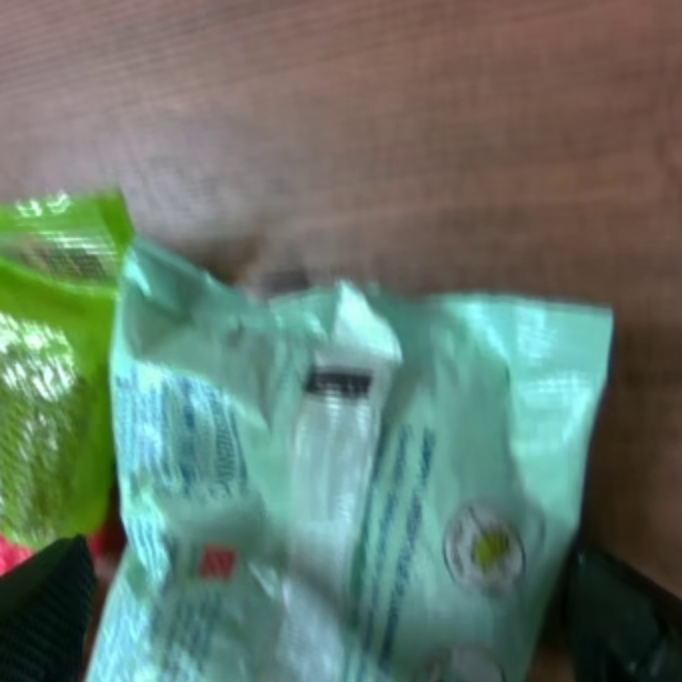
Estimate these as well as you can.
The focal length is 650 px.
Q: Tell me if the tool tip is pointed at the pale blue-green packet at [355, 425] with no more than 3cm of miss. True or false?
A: true
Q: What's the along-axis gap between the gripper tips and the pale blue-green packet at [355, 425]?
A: roughly 0.4in
